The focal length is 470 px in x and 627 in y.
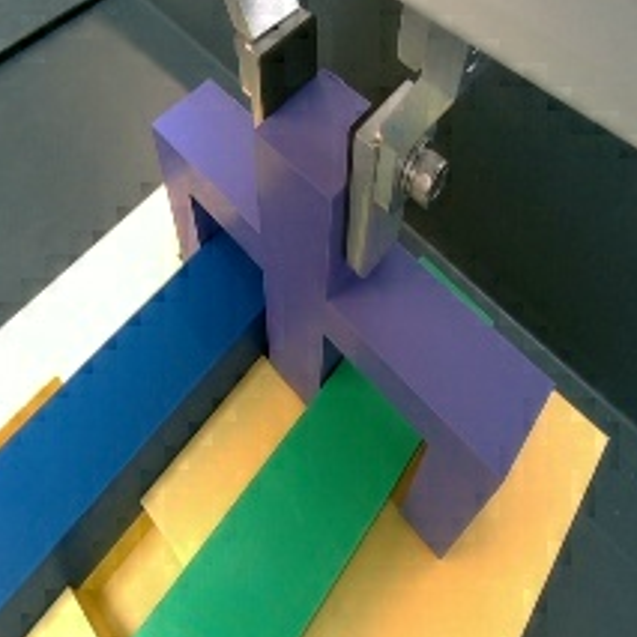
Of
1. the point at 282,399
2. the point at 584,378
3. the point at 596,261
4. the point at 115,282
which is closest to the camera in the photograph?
the point at 282,399

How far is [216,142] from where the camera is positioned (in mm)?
179

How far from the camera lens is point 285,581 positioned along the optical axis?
0.15 meters

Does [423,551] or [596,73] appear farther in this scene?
[423,551]

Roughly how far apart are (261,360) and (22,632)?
0.12 meters

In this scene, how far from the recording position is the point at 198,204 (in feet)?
0.64

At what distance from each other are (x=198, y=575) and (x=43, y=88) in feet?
1.13

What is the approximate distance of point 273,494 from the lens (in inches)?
6.34

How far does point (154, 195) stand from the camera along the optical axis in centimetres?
24.9

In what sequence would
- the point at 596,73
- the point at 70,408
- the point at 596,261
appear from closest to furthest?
the point at 596,73 → the point at 70,408 → the point at 596,261

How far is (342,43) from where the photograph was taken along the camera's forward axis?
291 millimetres

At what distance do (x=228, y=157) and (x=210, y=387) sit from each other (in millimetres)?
69

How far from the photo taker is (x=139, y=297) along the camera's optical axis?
8.78 inches

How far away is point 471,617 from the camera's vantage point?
0.17m

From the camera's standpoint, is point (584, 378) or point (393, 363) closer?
point (393, 363)

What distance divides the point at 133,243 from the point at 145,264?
13 millimetres

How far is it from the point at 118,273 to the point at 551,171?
22.6cm

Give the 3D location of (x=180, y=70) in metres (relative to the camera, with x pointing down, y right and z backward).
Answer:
(-0.154, -0.114, -0.377)

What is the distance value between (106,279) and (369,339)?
0.15 metres

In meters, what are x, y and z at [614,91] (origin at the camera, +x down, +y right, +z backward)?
(-0.023, 0.039, -0.063)

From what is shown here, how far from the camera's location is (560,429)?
0.676 ft

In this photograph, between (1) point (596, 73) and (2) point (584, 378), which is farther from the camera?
(2) point (584, 378)

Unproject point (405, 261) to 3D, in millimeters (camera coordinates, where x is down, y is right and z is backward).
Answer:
(-14, 29, -158)
